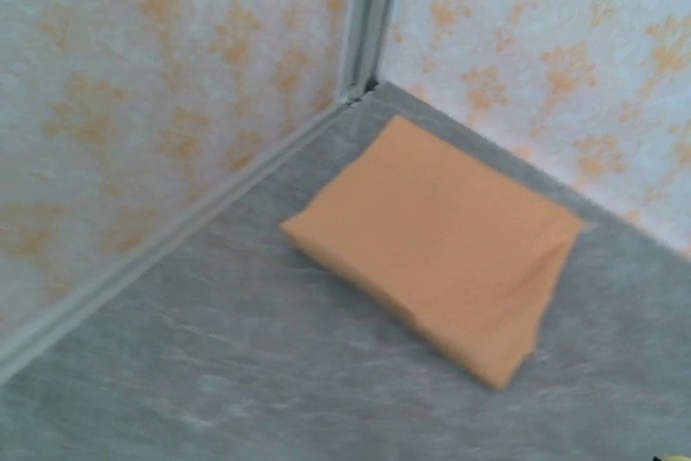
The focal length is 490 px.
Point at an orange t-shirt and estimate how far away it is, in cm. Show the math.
Location: (432, 257)
Opposite edges: (347, 166), (544, 308)
Size in pixels = √((544 − 347)² + (308 − 166)²) = 243 px
Physical size ≈ 20.8 cm
Distance from the camera = focal length × physical size ÷ size in pixels = 490 × 20.8 ÷ 243 = 41.9 cm
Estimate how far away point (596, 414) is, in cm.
39.4
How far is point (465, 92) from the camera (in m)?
0.551
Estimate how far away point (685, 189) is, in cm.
49.1
